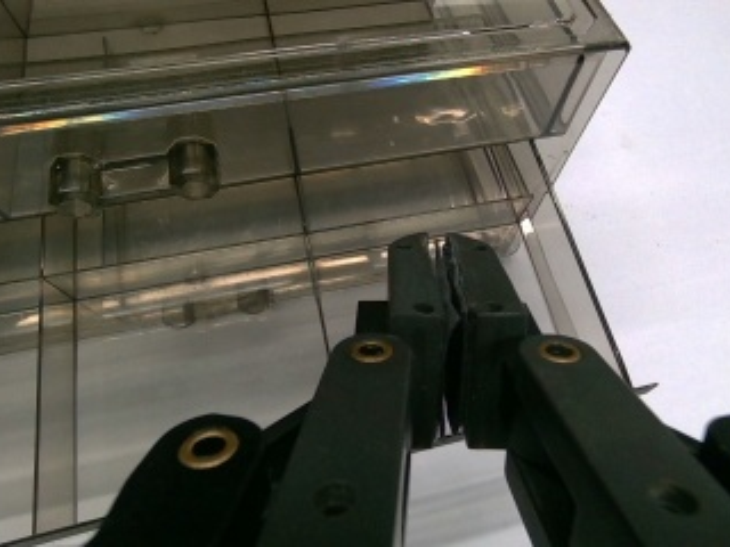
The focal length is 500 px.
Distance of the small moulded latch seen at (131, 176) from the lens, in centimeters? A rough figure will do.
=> 12 centimeters.
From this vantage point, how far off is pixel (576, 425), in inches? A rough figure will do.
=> 2 inches.
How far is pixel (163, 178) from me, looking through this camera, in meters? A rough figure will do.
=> 0.12 meters.
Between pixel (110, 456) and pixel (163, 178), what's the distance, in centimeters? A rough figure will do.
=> 11 centimeters.
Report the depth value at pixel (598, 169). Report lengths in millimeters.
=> 219 millimeters.
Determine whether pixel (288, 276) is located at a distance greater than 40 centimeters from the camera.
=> No.
